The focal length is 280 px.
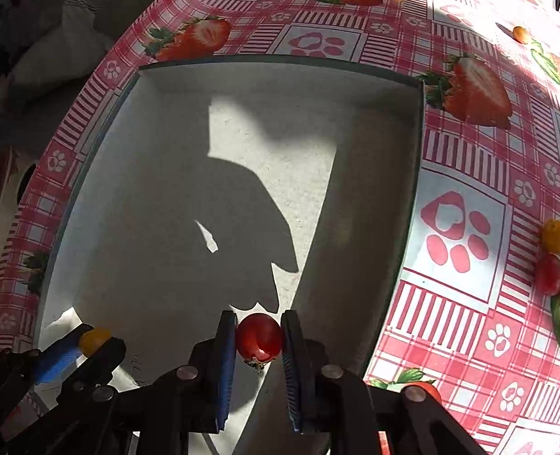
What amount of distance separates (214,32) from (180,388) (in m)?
0.30

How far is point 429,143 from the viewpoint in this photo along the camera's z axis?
0.15 meters

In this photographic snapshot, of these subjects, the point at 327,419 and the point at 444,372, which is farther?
the point at 444,372

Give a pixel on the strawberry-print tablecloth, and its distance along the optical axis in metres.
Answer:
[468,229], 0.133 metres

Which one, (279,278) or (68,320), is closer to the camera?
(279,278)

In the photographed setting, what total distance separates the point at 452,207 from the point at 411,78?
0.07 m

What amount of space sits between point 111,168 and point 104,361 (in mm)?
145

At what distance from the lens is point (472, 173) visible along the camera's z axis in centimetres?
14.0

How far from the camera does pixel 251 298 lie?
0.14 metres

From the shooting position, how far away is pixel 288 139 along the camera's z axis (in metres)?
0.17

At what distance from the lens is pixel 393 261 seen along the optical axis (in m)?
0.11

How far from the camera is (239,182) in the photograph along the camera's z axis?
6.55 inches

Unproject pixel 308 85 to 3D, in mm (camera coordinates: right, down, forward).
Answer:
(20, -91, 161)

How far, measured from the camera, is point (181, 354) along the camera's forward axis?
14.3cm

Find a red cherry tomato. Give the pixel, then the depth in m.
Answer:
(259, 337), 0.105 m

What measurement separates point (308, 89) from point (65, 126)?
19.1cm

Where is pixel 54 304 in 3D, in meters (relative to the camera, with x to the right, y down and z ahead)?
(-0.172, 0.056, 0.156)

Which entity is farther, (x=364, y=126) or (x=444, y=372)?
(x=364, y=126)

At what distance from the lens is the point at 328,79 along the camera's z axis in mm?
151
